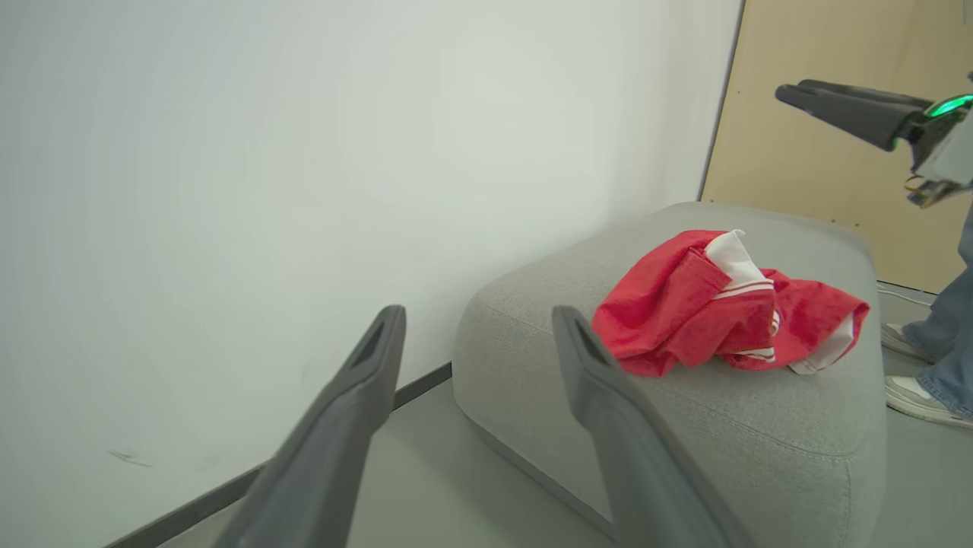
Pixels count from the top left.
Tell me the width of the red garment in the real world.
A. 103 centimeters
B. 16 centimeters
C. 55 centimeters
D. 29 centimeters
B. 16 centimeters
How far apart, point to point, are the red garment at <697, 307> and the dark baseboard at <228, 493>?
A. 83 centimeters
B. 49 centimeters
C. 140 centimeters
A. 83 centimeters
The dark baseboard at <228, 493> is how far from the camera?
A. 131 centimeters
B. 32 centimeters
C. 262 centimeters
D. 65 centimeters
D. 65 centimeters
